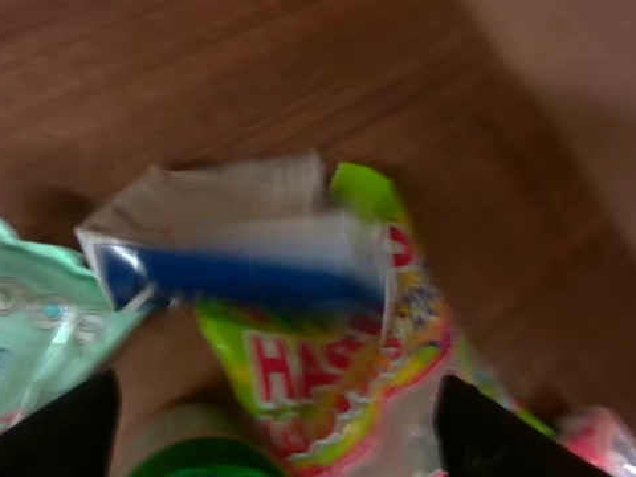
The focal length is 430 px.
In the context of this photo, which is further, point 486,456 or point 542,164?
point 542,164

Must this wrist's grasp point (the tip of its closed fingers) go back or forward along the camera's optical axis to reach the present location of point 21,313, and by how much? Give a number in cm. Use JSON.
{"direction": "forward", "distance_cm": 7.3}

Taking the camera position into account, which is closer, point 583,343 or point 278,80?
point 278,80

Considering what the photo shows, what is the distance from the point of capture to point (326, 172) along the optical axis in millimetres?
227

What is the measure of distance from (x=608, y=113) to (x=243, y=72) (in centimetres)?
20.3

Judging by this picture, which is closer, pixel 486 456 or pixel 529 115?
pixel 486 456

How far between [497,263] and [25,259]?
0.238m

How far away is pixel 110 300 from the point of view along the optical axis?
17.7 centimetres

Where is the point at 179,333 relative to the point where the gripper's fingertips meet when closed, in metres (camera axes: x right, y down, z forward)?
(-0.053, 0.008, 0.094)

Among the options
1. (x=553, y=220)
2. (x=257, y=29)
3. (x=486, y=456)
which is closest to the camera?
(x=486, y=456)

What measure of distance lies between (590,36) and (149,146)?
9.27 inches

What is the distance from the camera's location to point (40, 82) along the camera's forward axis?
0.185m

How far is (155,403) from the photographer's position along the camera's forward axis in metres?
0.181

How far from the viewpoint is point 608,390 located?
262 mm

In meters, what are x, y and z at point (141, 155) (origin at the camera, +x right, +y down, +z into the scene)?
(-0.083, -0.039, 0.195)

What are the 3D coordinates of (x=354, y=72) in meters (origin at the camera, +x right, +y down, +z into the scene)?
(0.020, -0.093, 0.242)

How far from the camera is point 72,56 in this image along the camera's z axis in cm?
19.1

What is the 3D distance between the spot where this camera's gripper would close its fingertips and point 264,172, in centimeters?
13.8

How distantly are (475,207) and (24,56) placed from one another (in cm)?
24.3

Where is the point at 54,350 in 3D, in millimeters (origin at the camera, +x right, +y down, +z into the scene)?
(-110, 47, 170)

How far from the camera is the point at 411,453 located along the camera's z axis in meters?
0.210

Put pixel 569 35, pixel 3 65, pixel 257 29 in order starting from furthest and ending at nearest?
pixel 569 35, pixel 257 29, pixel 3 65

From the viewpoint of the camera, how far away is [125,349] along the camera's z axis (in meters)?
0.180

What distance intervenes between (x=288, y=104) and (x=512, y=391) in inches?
7.64

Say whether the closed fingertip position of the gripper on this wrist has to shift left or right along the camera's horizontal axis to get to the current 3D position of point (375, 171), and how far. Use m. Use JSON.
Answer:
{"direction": "right", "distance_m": 0.040}

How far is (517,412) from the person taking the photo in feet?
0.768

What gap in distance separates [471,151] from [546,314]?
102mm
